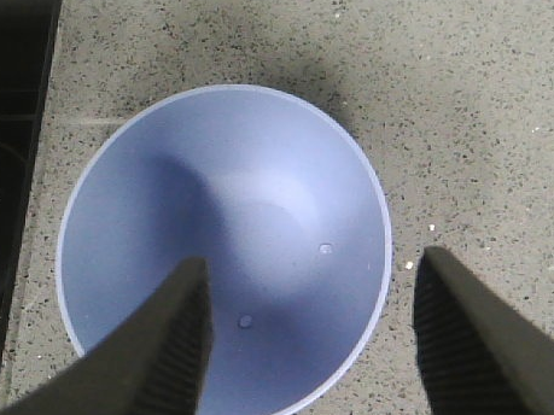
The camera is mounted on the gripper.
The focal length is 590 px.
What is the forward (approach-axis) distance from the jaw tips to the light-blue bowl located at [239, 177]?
19.2 cm.

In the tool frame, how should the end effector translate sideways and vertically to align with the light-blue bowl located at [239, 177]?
Left 3.9 cm, down 6.2 cm.

